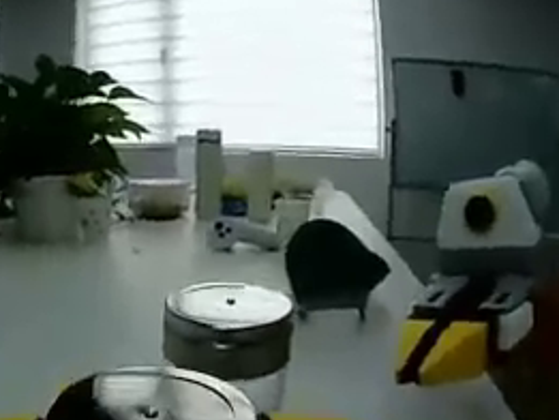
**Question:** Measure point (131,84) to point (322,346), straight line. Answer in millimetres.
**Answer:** ~2342 millimetres

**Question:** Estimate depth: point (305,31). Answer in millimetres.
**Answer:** ~2290 millimetres

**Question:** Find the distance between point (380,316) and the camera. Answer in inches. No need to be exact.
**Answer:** ~21 inches

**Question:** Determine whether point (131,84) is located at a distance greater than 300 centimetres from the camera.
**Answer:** no

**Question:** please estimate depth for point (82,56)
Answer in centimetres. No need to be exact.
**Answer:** ~240 centimetres

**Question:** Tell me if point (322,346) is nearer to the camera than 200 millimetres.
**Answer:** no

